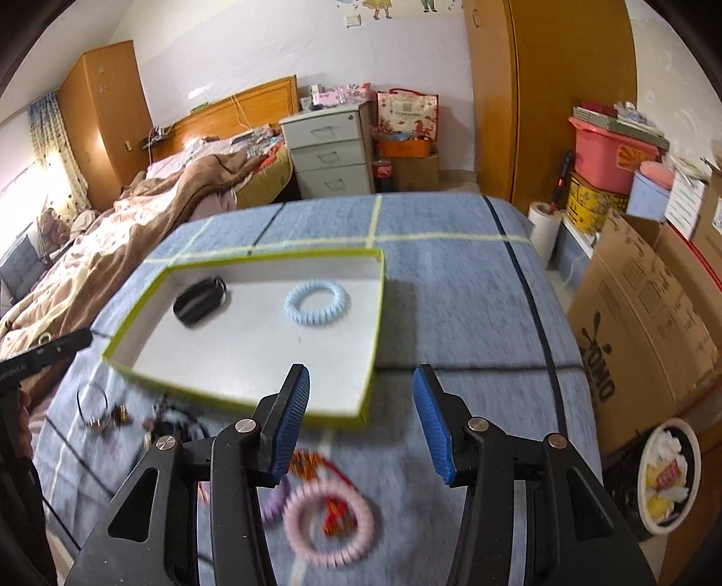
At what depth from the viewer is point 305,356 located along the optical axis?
20.7cm

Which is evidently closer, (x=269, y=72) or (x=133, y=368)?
(x=133, y=368)

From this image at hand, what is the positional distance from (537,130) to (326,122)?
0.907 m

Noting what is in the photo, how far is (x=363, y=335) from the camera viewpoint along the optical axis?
8.45 inches

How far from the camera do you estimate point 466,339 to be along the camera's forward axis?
19.7 cm

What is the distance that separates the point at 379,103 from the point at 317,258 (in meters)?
1.463

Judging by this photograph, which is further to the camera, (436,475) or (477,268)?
(477,268)

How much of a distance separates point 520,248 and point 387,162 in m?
1.324

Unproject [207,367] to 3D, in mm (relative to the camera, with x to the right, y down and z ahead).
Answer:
(-131, 56, 210)

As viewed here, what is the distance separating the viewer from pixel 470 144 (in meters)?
1.432

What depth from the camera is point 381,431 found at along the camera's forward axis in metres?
0.159

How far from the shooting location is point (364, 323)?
0.732ft

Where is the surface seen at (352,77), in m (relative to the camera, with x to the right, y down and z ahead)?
(-0.040, -1.352, 1.264)

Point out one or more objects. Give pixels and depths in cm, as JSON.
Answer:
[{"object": "pink coil", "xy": [332, 525], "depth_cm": 11.4}]

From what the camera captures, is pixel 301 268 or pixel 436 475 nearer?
pixel 436 475

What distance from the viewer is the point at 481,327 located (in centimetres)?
20.1

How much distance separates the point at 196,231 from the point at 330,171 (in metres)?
1.030

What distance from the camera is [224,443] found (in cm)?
6.3
